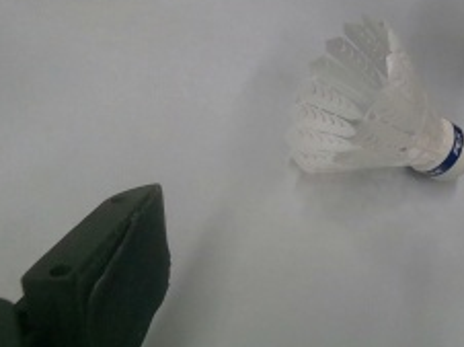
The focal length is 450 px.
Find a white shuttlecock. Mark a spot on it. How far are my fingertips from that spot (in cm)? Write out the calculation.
Where the fingertips would meet: at (325, 212), depth ~ 11.4 cm
White shuttlecock: at (368, 122), depth ~ 15.1 cm
Forward = object depth - fingertip depth = 15.1 - 11.4 = 3.7 cm
Right of the fingertips ~ 1.8 cm
Down from the fingertips ~ -2.8 cm
Distance = sqrt(forward**2 + right**2 + down**2) = sqrt(3.7**2 + 1.8**2 + (-2.8)**2) = 5.0 cm
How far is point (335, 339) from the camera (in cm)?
15.9
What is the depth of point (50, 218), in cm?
14.5
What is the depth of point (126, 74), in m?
0.179
